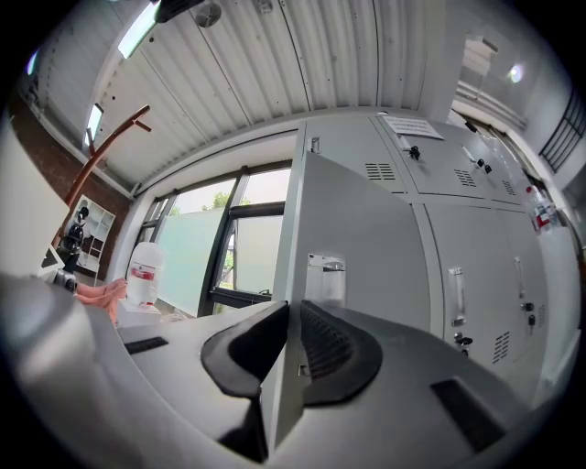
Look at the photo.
Q1. How far back from the lens is pixel (328, 122)?
A1. 45.8 centimetres

Q2. Identify whichever of pixel (250, 256) and pixel (389, 122) lies farther from the camera.
A2. Pixel (250, 256)

Q3. Range to pixel (206, 233)?
A3. 147.3 centimetres

Q4. Need depth of pixel (355, 114) from the camera.
A4. 105.5 centimetres

Q5. Find which of pixel (284, 139) and pixel (326, 139) lies farther from the camera.
A5. Pixel (284, 139)

Q6. Please estimate how far pixel (326, 139) lies from pixel (206, 233).
A6. 159.5 centimetres

Q7. Pixel (355, 114) from pixel (389, 122), distance?
A7. 104.6 centimetres

